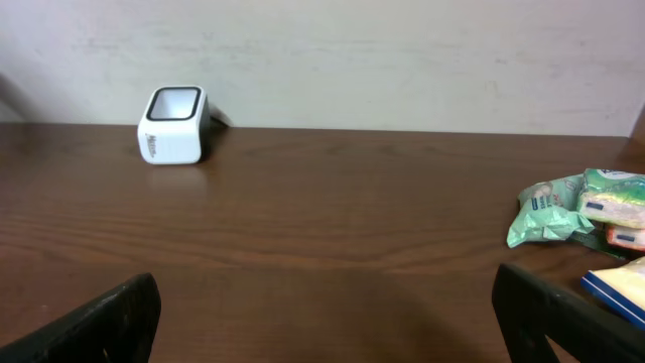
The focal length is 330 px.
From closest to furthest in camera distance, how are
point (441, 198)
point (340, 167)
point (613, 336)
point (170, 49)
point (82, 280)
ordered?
point (613, 336) < point (82, 280) < point (441, 198) < point (340, 167) < point (170, 49)

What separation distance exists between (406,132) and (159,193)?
42.8 cm

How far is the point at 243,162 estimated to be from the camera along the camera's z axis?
0.50m

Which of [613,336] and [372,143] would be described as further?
[372,143]

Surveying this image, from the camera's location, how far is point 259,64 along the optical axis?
1.845 feet

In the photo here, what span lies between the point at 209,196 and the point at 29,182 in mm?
264

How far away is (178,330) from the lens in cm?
26.4

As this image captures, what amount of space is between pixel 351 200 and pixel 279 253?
0.13 m

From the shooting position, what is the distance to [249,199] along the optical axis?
1.384ft

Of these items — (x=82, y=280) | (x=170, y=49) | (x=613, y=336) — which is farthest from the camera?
(x=170, y=49)

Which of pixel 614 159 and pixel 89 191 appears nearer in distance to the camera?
pixel 89 191

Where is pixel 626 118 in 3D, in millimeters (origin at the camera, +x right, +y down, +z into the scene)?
(559, -112, 590)

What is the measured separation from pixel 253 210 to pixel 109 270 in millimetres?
160

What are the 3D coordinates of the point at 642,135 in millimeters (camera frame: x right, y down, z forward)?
(580, -80, 583)

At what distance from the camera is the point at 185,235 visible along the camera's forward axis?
36.2 cm

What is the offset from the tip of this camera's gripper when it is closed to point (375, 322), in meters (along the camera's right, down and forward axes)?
(0.047, 0.084, 0.177)

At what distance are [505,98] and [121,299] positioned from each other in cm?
65.4

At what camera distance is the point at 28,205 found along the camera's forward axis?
40.8 cm

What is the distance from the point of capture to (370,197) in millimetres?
429

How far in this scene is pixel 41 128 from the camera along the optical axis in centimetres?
61.4

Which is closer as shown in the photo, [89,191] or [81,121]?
[89,191]

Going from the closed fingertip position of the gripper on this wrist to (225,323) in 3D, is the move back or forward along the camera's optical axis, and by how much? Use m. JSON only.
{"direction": "forward", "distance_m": 0.176}

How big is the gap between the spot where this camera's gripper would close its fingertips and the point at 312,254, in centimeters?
24.8

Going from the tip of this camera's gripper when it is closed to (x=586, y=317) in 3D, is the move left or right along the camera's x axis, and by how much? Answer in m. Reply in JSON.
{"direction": "right", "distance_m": 0.055}

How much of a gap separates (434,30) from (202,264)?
48.9cm

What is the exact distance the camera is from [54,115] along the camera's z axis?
62.7cm

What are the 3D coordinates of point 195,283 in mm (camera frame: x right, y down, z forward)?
(-116, 97, 304)
